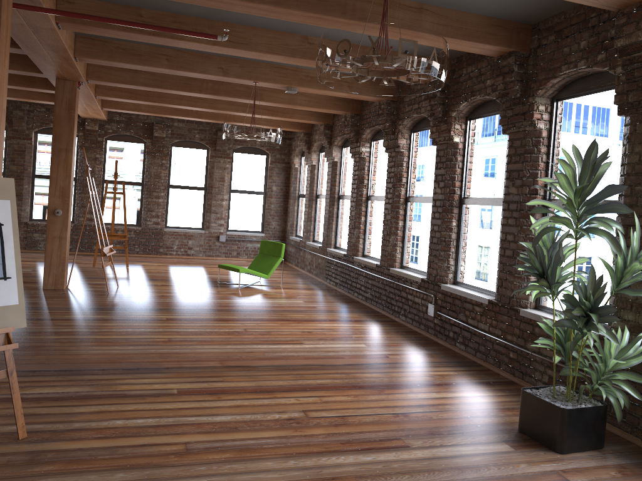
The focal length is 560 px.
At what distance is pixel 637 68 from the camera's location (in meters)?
4.06

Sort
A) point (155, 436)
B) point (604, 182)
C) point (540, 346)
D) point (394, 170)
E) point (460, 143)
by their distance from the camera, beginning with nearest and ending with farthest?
point (155, 436) < point (540, 346) < point (604, 182) < point (460, 143) < point (394, 170)

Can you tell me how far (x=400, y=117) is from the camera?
313 inches

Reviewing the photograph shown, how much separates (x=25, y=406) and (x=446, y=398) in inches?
126

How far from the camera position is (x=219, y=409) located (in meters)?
4.02

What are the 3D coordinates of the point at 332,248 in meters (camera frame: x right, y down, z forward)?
(0.23, 0.66, 10.87)

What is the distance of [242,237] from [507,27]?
31.7ft

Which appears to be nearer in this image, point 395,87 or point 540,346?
point 395,87

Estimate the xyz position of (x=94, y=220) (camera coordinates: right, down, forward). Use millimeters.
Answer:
(-3342, 78, 8213)

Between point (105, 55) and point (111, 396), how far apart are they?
447cm

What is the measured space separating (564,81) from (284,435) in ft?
12.6

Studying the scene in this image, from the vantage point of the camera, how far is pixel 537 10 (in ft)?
16.2

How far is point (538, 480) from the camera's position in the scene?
3.29 m

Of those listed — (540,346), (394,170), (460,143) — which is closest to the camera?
(540,346)

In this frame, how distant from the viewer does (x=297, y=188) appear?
538 inches

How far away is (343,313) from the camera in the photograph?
795 cm

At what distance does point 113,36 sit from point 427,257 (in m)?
4.60

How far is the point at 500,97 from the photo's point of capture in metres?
5.71

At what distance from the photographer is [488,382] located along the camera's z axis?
16.9ft

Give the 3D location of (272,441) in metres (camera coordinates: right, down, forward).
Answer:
(-0.31, 1.45, 3.56)

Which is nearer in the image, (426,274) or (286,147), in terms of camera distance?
(426,274)

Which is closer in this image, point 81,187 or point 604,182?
point 604,182

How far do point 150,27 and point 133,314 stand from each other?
360 centimetres
